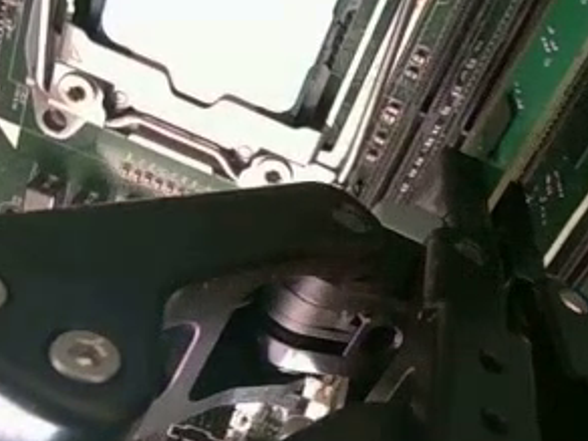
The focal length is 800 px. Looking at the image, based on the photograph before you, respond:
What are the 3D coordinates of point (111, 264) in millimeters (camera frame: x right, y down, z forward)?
(-19, 5, 90)

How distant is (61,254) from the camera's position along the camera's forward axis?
3.48 inches

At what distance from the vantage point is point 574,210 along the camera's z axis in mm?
146

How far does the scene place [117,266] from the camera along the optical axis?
0.09 meters

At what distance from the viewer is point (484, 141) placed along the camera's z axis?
0.542 feet

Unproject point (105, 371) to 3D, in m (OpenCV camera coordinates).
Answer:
(-0.017, 0.014, 0.076)

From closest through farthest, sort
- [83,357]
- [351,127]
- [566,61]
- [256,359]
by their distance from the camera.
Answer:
[83,357]
[256,359]
[566,61]
[351,127]

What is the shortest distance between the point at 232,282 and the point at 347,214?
0.091 ft

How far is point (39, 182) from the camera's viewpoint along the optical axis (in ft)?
0.66

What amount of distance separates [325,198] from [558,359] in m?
0.04

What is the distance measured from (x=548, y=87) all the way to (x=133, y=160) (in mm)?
99

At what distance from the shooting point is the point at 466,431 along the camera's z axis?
8.0cm

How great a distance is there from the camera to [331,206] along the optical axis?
121 millimetres

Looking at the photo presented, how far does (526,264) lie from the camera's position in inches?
5.22

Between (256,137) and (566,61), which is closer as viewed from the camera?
(566,61)

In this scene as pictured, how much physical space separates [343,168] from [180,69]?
41mm

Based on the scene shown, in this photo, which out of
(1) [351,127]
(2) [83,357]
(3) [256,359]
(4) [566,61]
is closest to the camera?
(2) [83,357]

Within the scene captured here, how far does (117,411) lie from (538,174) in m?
0.12

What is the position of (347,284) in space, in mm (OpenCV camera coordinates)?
(8, 9, 115)

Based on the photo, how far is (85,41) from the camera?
0.575ft

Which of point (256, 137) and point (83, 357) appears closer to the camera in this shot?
point (83, 357)

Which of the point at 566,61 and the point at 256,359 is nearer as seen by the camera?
the point at 256,359

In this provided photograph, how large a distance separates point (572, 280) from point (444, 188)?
5.8 cm
